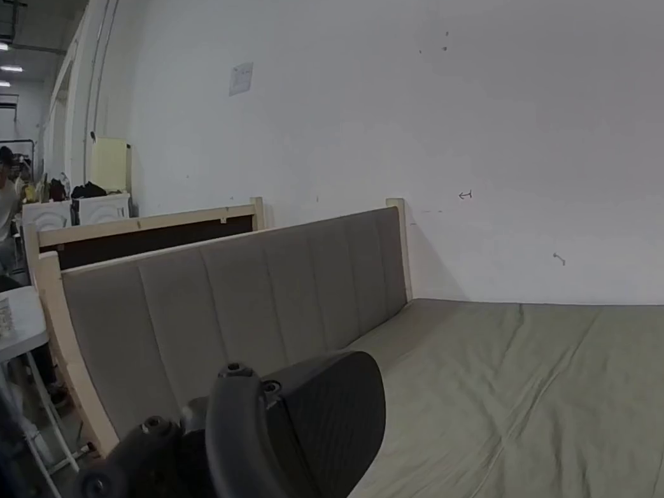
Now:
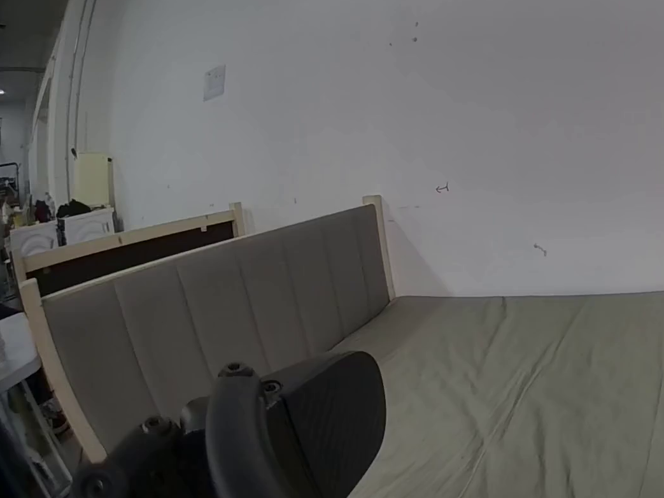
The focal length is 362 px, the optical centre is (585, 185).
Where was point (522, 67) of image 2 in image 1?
[549, 81]
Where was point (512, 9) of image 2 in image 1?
[541, 23]
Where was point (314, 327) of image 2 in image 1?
[333, 322]
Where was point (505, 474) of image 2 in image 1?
[521, 471]
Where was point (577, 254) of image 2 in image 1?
[595, 265]
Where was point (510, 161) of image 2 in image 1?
[534, 171]
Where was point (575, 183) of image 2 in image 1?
[597, 196]
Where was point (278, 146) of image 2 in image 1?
[303, 145]
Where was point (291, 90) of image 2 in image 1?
[319, 91]
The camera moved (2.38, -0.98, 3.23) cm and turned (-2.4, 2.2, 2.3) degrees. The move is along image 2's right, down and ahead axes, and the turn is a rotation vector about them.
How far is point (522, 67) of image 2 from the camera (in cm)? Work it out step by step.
Same point in image 1: (549, 81)
Lens distortion: small
Corrected for the turn = (549, 81) rotated by (2.4, -2.2, -2.3) degrees = (530, 66)
Disparity in x = 530 - 522 = 8 px, too small to triangulate
Depth by eye ≈ 115.2 cm
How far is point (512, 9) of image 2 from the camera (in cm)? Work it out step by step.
Same point in image 1: (541, 23)
Lens distortion: too large to triangulate
Depth by eye ≈ 113.3 cm
